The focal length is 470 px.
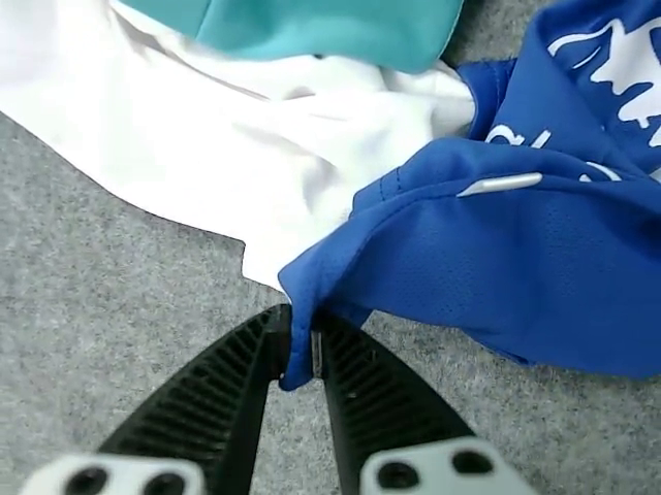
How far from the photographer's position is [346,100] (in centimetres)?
14.7

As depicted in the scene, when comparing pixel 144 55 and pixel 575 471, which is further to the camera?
pixel 575 471

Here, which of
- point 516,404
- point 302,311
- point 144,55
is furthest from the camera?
point 516,404

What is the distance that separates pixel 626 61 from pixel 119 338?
0.218 meters

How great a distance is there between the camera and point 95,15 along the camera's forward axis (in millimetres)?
153

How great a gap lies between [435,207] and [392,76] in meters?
0.056

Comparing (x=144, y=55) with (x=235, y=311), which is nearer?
(x=144, y=55)

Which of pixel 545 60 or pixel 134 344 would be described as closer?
pixel 545 60

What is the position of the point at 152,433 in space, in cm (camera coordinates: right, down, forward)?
(-3.0, 3.4, 8.4)

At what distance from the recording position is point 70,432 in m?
0.211

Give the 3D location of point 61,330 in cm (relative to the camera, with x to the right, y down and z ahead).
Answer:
(-11.2, 3.9, 20.6)

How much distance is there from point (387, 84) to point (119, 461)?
13.2 centimetres

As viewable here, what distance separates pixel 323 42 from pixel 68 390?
7.14 inches

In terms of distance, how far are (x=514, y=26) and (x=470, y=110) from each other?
45 millimetres

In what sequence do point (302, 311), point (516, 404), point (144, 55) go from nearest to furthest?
point (302, 311) → point (144, 55) → point (516, 404)

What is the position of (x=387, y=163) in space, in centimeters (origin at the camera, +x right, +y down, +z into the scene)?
(2.3, -2.5, 15.2)

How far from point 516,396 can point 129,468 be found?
16.4cm

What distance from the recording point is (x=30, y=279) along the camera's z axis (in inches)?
8.04

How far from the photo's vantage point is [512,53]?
0.581 ft

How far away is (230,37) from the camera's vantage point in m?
0.138

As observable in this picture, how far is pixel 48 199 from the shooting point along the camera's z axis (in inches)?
7.84

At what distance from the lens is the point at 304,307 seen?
0.126m

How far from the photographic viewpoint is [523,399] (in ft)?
0.630
